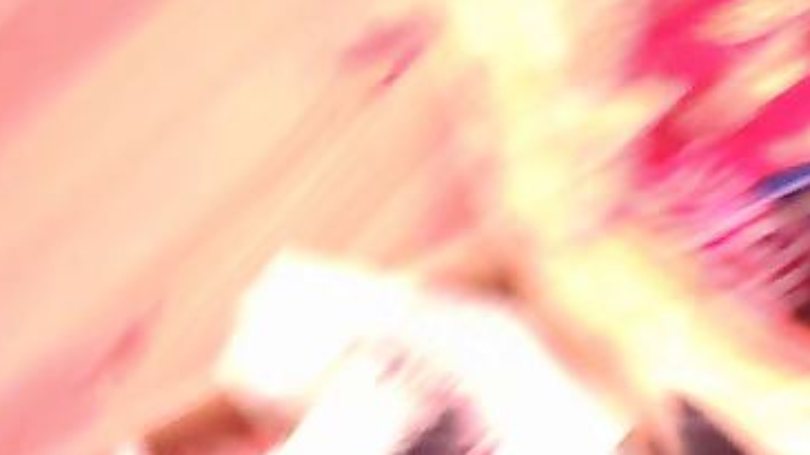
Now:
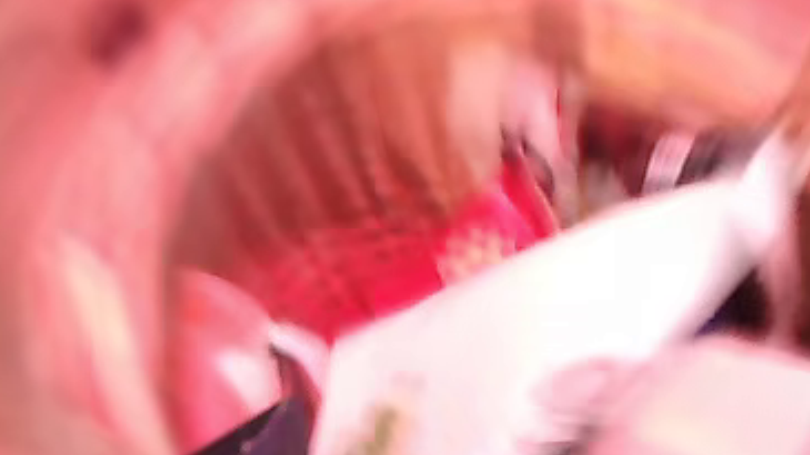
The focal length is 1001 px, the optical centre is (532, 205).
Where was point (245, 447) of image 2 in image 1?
on the gripper
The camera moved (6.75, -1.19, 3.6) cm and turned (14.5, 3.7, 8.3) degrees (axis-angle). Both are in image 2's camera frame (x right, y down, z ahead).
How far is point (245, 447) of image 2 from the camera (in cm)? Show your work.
Match in image 1: it moves with the camera, so can't triangulate
Estimated depth ≈ 11.4 cm
